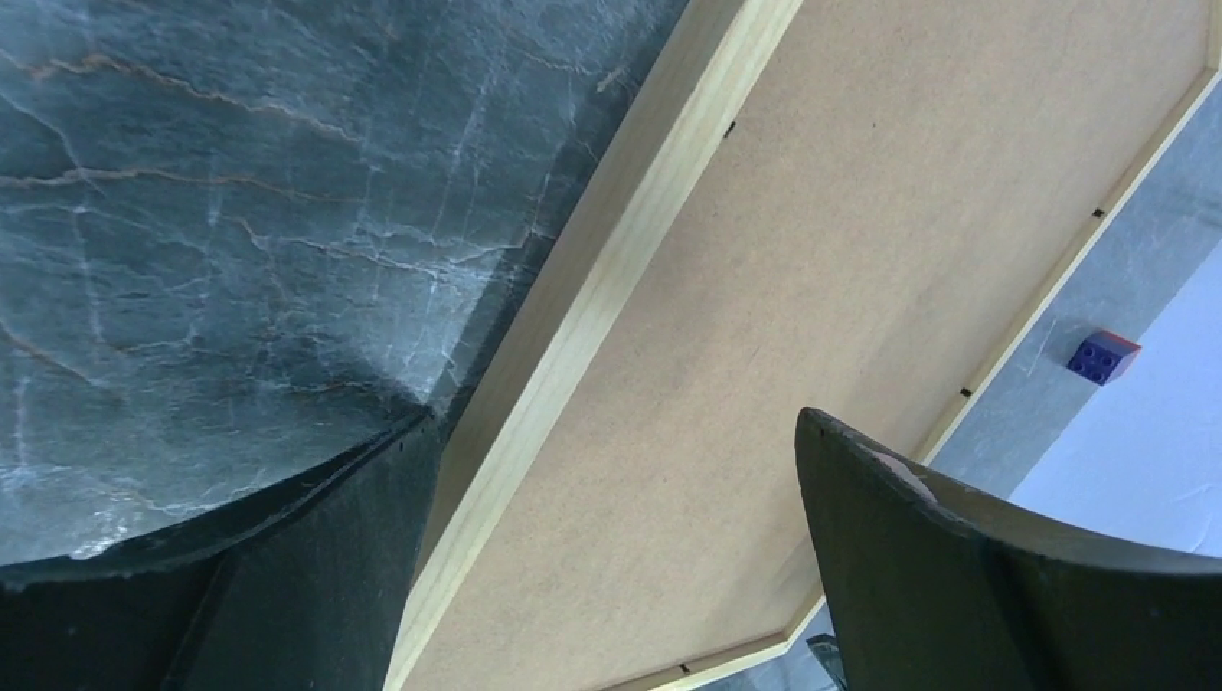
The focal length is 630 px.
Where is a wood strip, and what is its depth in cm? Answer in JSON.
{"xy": [727, 35], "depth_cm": 12.7}
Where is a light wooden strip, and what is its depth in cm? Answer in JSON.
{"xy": [1152, 151], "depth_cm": 33.5}
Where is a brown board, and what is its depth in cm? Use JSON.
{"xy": [948, 121], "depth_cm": 20.5}
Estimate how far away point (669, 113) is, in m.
0.132
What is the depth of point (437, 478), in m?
0.147
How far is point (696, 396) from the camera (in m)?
0.201
